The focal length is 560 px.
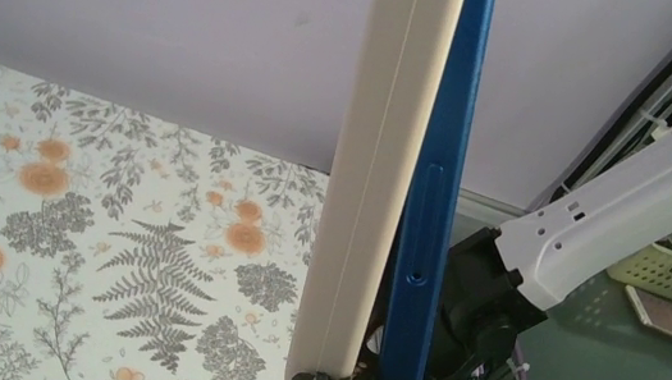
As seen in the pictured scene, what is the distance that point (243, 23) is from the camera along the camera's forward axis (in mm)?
633

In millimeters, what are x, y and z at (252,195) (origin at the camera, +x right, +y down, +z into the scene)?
(-93, 6, 613)

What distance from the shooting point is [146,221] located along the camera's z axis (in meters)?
0.518

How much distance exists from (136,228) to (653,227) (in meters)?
0.427

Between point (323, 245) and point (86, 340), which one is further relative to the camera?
point (86, 340)

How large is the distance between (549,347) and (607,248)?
27.0 centimetres

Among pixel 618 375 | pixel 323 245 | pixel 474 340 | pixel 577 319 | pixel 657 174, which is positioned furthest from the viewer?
pixel 577 319

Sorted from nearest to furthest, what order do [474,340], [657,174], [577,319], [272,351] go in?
[657,174], [474,340], [272,351], [577,319]

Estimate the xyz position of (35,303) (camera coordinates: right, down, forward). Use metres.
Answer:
(-0.230, 0.087, 0.413)

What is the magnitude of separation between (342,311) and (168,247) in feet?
1.464

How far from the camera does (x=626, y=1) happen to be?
646 mm

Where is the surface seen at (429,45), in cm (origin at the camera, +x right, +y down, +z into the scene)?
(1.3, -2.0, 7.6)

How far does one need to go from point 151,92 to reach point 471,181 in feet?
1.483

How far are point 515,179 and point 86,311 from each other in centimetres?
60.4

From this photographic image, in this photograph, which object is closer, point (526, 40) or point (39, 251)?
point (39, 251)

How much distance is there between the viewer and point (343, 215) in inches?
3.39

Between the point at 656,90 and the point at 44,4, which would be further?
the point at 656,90

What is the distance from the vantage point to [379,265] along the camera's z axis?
8.8 centimetres

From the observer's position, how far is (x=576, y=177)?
792 mm

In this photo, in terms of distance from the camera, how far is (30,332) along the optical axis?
15.56 inches

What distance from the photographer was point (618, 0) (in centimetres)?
64.6

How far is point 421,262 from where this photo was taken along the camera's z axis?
9.8 cm

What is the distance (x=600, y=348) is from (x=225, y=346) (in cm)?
47.7
